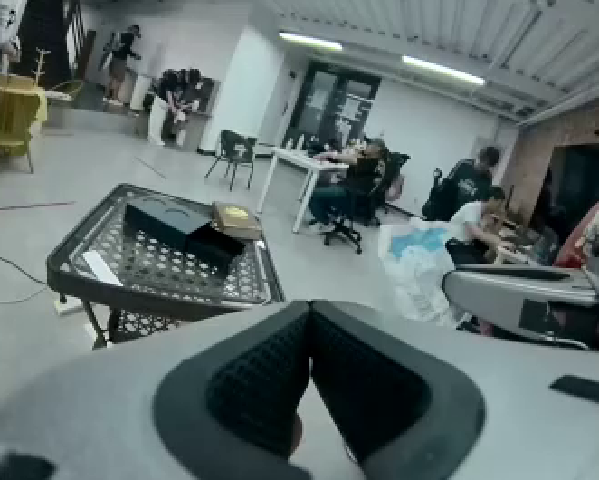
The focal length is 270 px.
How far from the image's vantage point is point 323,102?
4.59 meters

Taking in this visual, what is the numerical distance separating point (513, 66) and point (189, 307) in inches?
175.63

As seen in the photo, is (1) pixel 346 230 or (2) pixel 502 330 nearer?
(2) pixel 502 330

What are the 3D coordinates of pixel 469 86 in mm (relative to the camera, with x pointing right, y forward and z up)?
(2890, 3613, 2439)

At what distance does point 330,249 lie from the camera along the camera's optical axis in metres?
2.86

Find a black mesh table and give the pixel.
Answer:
(134,274)

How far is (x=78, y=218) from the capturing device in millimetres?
1710

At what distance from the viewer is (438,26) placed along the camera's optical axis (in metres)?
2.49

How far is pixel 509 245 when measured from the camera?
201.3 centimetres

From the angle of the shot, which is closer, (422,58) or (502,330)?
(502,330)

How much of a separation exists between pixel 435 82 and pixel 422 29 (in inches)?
55.10

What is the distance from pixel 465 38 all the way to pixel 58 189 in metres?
4.74

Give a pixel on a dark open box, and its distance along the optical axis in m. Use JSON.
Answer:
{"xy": [174, 227], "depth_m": 0.779}

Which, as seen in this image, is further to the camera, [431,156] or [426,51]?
[431,156]

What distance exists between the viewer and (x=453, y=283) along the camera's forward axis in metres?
0.20

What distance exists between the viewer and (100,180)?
7.568 feet

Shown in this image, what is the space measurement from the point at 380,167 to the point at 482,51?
231.0cm

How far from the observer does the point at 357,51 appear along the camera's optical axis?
12.787 ft

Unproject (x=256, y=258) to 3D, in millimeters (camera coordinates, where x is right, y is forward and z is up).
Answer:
(-149, 957, -64)
